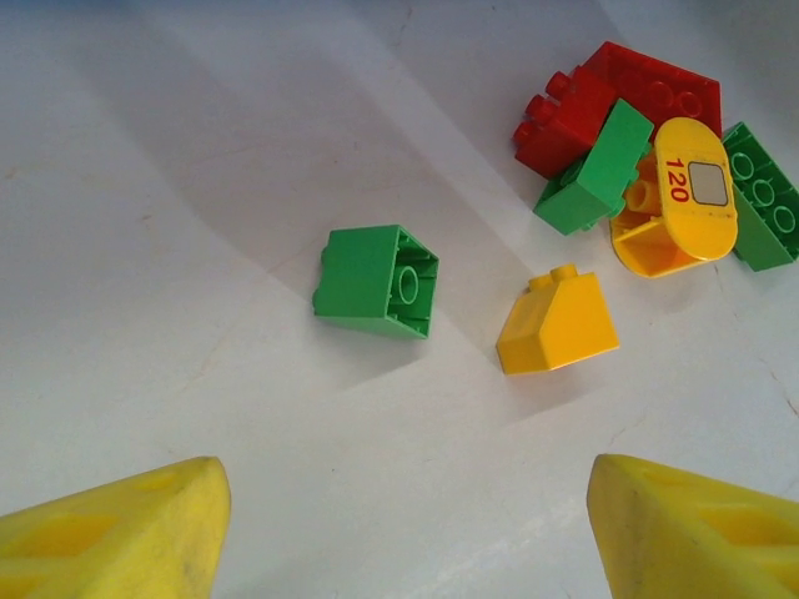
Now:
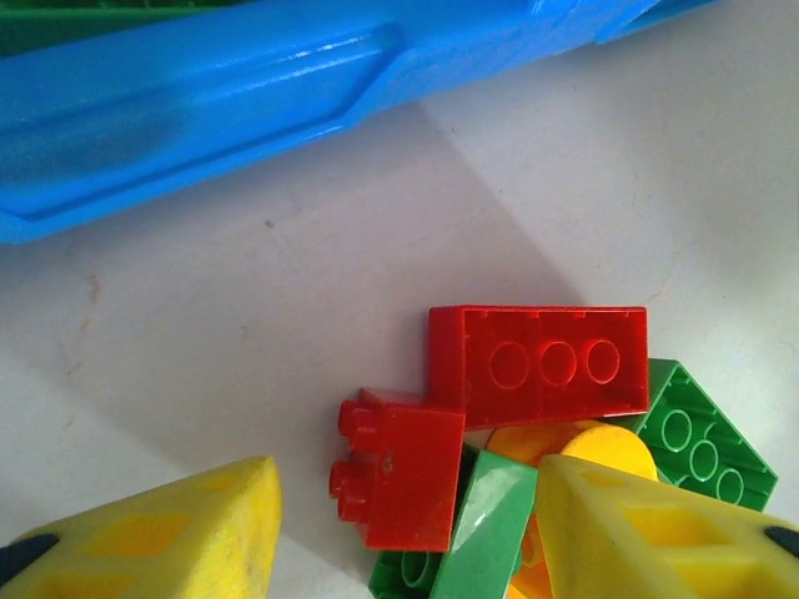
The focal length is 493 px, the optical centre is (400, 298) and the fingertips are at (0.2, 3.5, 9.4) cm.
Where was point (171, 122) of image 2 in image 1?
out of view
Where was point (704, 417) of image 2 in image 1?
[763, 166]
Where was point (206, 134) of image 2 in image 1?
out of view
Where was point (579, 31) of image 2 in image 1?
out of view
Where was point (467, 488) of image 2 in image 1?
[608, 118]
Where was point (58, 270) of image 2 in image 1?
out of view
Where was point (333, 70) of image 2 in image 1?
out of view
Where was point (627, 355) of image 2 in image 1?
[706, 105]
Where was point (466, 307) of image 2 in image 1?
[608, 43]
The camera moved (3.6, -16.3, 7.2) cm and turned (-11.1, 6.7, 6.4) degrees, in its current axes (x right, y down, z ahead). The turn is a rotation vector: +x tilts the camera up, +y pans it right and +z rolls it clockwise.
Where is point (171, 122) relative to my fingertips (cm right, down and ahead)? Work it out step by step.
Same point in image 1: out of view, so can't triangulate
Depth by eye ≈ 7.6 cm
Right of the camera = (x − centre x) × depth / focal length = (171 − 400) × 7.6 / 493 = -3.5 cm
Down from the camera = (y − centre y) × depth / focal length = (122 − 298) × 7.6 / 493 = -2.7 cm
From the fingertips = (right, down, depth) − fingertips = (-3.5, -2.7, 7.6) − (0.2, 3.5, 9.4) = (-3.7, -6.2, -1.8) cm
Is that point where the fingertips would close? no
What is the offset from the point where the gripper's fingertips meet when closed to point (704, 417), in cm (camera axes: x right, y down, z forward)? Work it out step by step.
Same point in image 1: (763, 166)
Lens distortion: small
With the camera's turn undone = (763, 166) rotated by (11.1, -6.7, -6.4) degrees = (683, 33)
Disparity in y = 33 − 417 = -384 px
Pixels from centre = 33 − 298 = -265 px
Depth = (focal length × move down − pixels from centre × move ahead) / disparity = (493 × (-16.3) − (-265) × 7.2) / (-384) = (-8035.9 − (-1908)) / (-384) = -6127.9 / (-384) = 16.0 cm
Right of the camera = (x − centre x) × depth / focal length = (704 − 400) × 16.0 / 493 = 9.9 cm
Down from the camera = (y − centre y) × depth / focal length = (417 − 298) × 16.0 / 493 = 3.9 cm
From the fingertips = (right, down, depth) − fingertips = (9.9, 3.9, 16.0) − (0.2, 3.5, 9.4) = (9.7, 0.4, 6.6) cm
Is that point where the fingertips would close? no
